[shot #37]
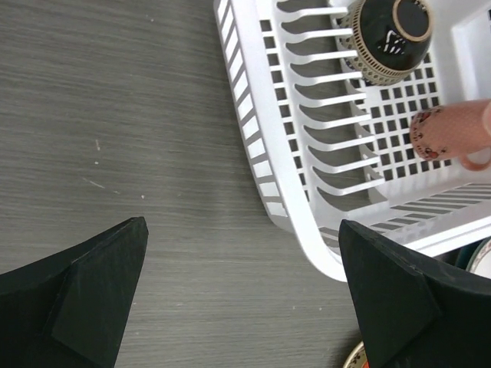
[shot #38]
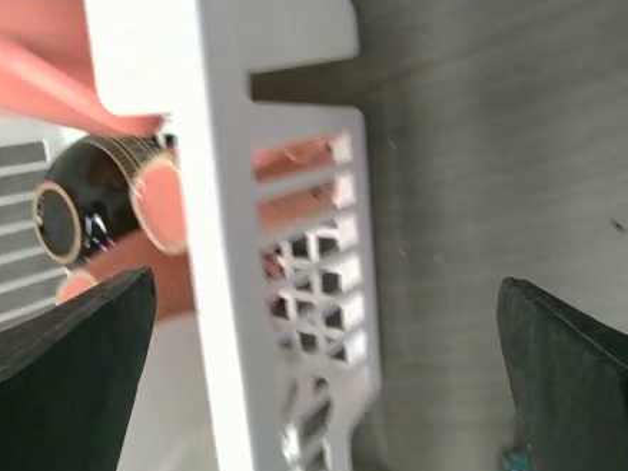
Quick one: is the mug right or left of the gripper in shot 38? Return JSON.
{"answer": "left"}

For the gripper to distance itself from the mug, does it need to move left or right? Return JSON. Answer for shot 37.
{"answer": "left"}

